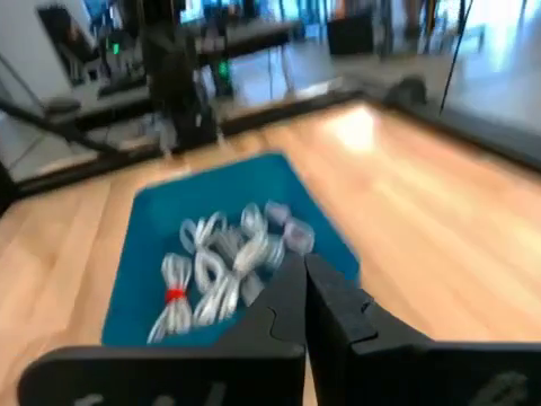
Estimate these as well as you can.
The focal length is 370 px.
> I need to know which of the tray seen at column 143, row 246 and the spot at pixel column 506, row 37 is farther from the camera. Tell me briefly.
The spot at pixel column 506, row 37 is deeper.
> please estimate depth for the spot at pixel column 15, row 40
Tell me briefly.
It's 15.0 feet away.
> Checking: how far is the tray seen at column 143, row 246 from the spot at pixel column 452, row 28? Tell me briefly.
Around 16.2 feet.
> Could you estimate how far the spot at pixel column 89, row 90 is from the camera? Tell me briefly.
Maybe 3.8 feet.
